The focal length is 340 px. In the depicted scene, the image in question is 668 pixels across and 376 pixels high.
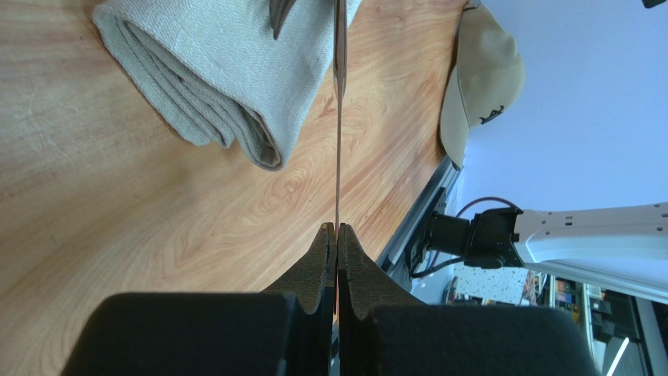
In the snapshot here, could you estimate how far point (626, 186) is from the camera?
65.7 cm

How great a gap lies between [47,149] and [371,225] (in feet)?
0.961

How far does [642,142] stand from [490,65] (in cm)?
35.5

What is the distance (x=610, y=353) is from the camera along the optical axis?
3.601 metres

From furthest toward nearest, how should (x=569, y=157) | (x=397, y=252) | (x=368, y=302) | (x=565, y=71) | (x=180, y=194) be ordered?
(x=569, y=157), (x=565, y=71), (x=397, y=252), (x=180, y=194), (x=368, y=302)

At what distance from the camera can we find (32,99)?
101mm

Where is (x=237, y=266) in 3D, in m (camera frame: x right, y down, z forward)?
(-0.058, 0.043, 0.193)

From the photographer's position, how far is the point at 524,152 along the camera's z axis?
0.709 meters

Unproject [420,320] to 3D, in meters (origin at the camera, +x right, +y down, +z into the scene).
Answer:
(0.008, 0.012, 0.032)

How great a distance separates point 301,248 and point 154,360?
0.223 metres

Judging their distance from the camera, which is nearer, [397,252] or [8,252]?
[8,252]

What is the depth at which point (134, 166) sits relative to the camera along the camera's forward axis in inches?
5.19

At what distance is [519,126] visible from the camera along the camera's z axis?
0.691 metres

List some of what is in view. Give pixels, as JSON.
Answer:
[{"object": "knife", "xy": [338, 117]}]

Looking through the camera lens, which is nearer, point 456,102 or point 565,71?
point 456,102

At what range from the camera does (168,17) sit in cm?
10.8

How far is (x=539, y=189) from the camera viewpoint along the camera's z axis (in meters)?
0.728

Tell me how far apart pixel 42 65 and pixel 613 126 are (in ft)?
2.621
